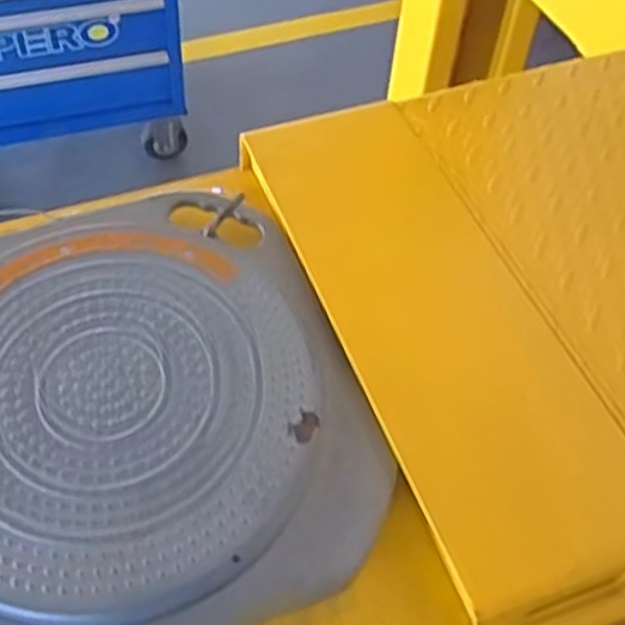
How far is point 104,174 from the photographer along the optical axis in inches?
90.73

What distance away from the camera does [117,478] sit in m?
0.62

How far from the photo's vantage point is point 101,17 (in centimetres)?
187.1

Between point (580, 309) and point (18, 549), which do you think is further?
point (580, 309)

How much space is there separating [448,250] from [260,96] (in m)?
1.42

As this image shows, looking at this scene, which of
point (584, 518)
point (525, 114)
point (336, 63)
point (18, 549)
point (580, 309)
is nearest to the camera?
point (18, 549)

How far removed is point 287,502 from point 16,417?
8.53 inches

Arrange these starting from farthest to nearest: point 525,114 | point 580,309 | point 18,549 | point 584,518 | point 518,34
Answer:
point 518,34, point 525,114, point 580,309, point 584,518, point 18,549

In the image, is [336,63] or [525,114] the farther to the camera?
[336,63]

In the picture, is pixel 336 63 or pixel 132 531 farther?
pixel 336 63

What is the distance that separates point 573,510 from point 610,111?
17.27 inches

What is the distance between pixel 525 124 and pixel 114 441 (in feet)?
1.75

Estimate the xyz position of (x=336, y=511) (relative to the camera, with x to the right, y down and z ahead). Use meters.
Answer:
(0.017, 0.144, 0.633)

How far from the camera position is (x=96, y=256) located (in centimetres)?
72.6

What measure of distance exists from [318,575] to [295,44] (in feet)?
5.34

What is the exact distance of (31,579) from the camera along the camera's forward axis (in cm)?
57.7

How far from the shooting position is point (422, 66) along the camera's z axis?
156.4cm

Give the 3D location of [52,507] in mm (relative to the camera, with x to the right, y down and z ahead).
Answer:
(-186, 138, 604)

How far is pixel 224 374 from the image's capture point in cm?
67.1

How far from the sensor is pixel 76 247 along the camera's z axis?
2.379 feet

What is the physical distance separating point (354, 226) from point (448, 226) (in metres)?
0.09

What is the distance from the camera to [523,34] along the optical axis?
1547 mm

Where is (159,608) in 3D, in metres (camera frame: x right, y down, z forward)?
(-0.104, 0.197, 0.581)
